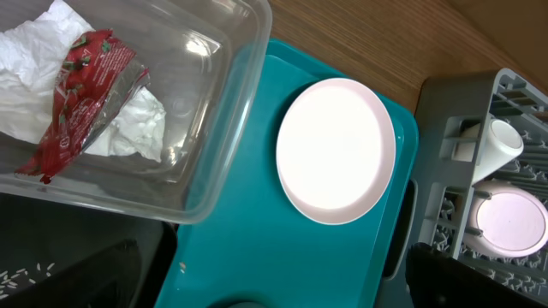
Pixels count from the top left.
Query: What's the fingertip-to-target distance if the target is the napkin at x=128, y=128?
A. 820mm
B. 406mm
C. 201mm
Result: C
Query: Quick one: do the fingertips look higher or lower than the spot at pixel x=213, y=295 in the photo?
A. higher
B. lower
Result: A
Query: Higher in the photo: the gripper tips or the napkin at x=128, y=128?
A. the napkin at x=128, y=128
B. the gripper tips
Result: A
